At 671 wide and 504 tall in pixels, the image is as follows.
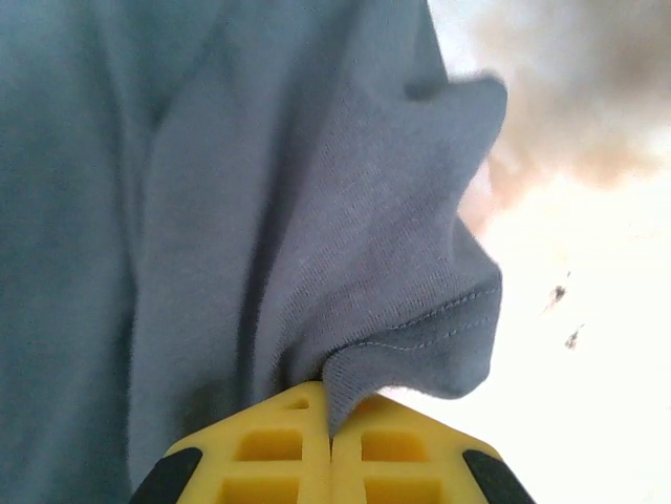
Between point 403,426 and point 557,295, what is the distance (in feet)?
0.309

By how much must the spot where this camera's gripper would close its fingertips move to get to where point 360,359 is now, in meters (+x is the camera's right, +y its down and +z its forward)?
(0.006, -0.010, 0.001)

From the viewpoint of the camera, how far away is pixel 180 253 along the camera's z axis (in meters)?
0.123

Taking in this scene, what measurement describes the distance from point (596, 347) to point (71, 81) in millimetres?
193

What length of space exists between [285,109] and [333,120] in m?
0.018

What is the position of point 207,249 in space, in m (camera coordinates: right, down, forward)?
(-0.037, -0.002, 0.124)

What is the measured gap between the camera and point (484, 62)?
14.7 cm

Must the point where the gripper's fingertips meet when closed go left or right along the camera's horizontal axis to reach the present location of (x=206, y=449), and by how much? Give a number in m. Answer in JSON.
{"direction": "left", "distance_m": 0.020}

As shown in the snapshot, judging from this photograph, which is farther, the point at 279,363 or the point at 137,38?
the point at 137,38

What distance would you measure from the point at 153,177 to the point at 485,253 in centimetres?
10.8

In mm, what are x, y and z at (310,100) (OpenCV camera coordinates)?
(-6, -49, 131)

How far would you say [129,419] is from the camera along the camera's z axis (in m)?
0.116

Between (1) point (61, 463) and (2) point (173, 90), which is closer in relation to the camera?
(1) point (61, 463)

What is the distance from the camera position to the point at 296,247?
0.123 m

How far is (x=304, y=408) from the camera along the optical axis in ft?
0.259

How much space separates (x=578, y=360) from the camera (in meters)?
0.136

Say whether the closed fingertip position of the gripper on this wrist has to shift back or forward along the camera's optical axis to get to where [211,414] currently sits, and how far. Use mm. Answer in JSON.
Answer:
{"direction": "forward", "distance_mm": 24}

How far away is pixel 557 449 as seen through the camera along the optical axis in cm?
13.1

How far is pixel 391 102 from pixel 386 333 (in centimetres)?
7.4

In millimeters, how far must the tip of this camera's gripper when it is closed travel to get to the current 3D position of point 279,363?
24

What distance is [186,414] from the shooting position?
0.382 feet

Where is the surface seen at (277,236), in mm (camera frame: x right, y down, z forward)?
(-16, -6, 131)

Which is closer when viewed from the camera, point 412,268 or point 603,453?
point 412,268

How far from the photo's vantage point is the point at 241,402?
120mm

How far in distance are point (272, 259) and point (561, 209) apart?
0.101 m
